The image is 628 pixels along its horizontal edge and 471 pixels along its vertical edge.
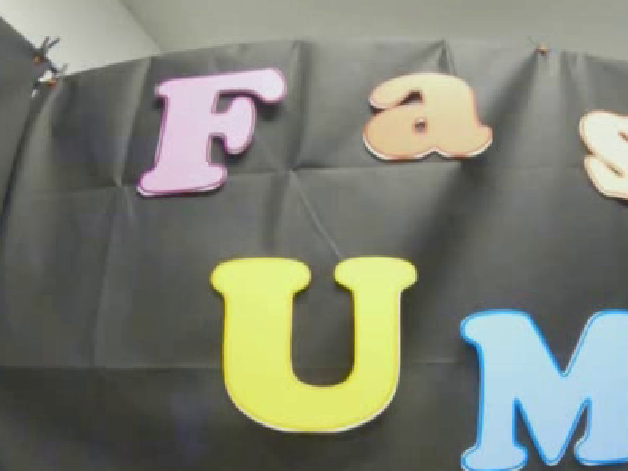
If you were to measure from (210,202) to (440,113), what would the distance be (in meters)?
0.519

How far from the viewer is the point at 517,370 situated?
804 millimetres

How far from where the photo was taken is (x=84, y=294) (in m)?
0.919

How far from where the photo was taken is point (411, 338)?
84.7 cm

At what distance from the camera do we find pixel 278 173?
1.011 m

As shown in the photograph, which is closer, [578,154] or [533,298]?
[533,298]

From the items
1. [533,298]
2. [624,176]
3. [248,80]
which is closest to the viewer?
[533,298]

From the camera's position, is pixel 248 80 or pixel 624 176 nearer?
pixel 624 176

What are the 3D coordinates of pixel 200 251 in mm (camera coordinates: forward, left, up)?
(950, 215, -28)

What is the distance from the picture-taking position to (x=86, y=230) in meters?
0.980

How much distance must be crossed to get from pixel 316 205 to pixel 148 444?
0.592 meters

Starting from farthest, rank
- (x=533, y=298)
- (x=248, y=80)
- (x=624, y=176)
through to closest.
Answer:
(x=248, y=80) → (x=624, y=176) → (x=533, y=298)

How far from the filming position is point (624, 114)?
1.021 m

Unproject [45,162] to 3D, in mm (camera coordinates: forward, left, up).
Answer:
(1047, 610, 225)

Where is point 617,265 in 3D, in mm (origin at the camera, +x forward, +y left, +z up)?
(869, -591, -36)

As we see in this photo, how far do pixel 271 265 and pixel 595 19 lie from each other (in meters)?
2.202

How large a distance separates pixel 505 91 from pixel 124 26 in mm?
2124

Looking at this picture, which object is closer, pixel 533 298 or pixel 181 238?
pixel 533 298

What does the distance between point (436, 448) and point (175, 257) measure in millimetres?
623

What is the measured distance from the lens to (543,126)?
100.9 cm

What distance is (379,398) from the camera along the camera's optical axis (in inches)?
31.68

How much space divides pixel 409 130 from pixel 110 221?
2.109 feet

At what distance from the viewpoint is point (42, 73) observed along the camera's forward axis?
1.154 metres
